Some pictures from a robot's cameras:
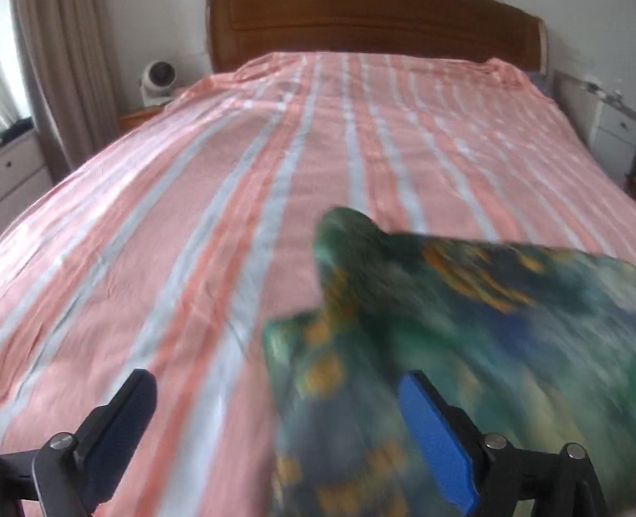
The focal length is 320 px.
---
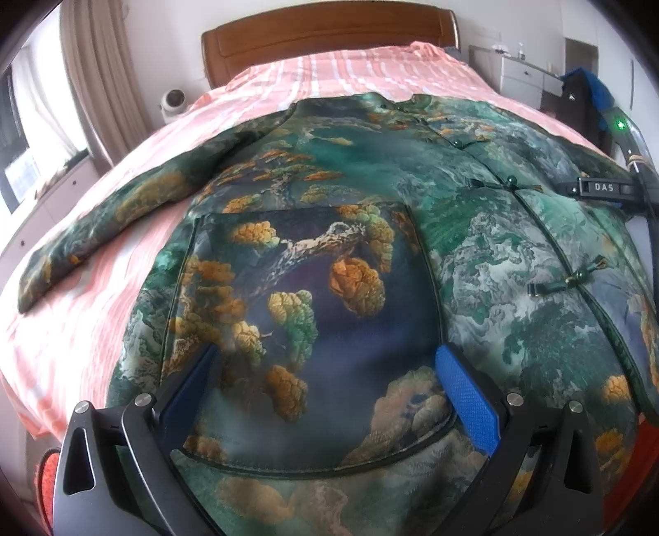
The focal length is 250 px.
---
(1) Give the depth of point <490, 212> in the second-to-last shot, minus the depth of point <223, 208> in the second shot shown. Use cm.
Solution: 28.1 centimeters
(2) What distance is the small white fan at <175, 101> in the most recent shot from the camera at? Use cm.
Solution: 134.6 centimeters
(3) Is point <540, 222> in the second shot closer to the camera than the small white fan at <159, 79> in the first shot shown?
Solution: yes
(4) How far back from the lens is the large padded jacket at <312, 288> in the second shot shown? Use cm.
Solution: 10.8 centimeters
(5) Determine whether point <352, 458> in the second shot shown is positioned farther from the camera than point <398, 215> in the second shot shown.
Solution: no
